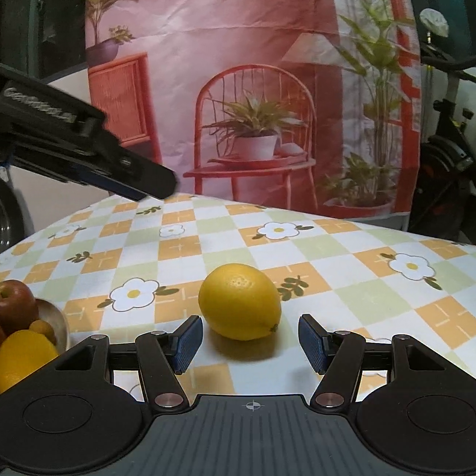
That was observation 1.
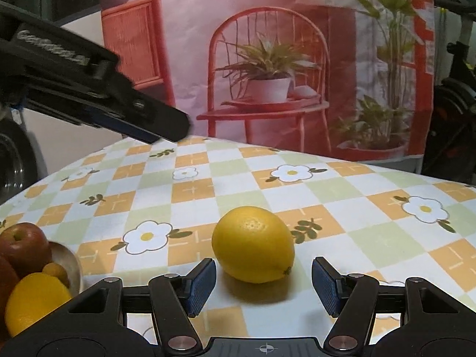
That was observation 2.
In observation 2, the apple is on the left.
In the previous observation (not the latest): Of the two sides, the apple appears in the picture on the left.
